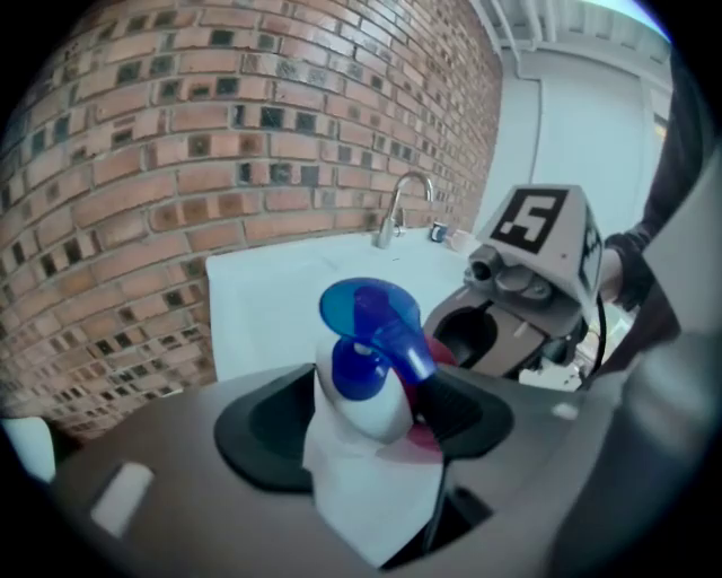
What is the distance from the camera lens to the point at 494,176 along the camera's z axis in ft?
3.55

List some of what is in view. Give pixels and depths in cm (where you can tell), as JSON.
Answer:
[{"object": "soap dispenser", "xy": [368, 391], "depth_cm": 7.6}, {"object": "cloth", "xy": [378, 491]}]

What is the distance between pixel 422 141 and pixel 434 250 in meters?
0.45

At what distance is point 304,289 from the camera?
13.34 inches

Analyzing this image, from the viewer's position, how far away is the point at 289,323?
264 mm

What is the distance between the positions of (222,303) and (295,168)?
0.32 m

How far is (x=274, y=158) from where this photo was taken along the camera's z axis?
29.2cm

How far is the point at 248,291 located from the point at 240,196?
0.662 ft

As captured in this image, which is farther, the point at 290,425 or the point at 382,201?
the point at 382,201

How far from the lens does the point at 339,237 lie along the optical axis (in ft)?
1.65

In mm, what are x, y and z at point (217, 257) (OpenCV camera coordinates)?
(-320, -63, 306)

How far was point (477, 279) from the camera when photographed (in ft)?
0.43

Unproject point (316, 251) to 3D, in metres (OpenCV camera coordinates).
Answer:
(-0.125, -0.096, 0.448)

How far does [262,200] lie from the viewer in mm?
323

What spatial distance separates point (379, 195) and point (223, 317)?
0.55 meters

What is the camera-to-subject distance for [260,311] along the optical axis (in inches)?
10.56

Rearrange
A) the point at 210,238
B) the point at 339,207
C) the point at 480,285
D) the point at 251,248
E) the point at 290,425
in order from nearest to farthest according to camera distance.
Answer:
the point at 290,425
the point at 480,285
the point at 210,238
the point at 251,248
the point at 339,207

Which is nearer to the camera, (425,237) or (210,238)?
(210,238)
